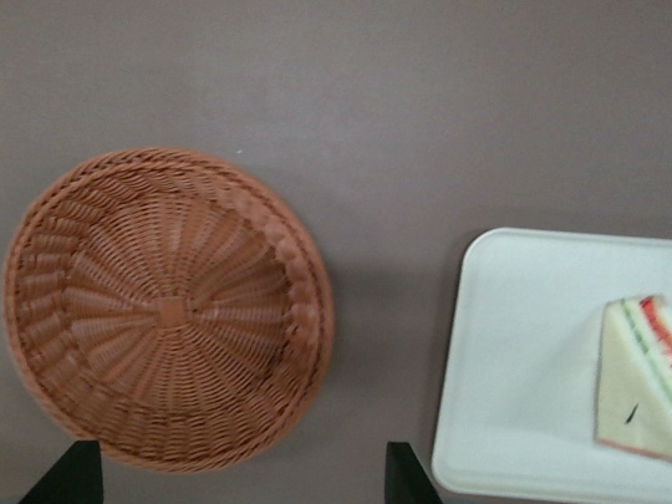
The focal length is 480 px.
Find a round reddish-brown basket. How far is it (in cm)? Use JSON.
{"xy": [168, 295], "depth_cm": 45.4}
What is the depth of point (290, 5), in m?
0.41
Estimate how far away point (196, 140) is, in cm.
43.4
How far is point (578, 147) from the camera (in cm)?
41.7
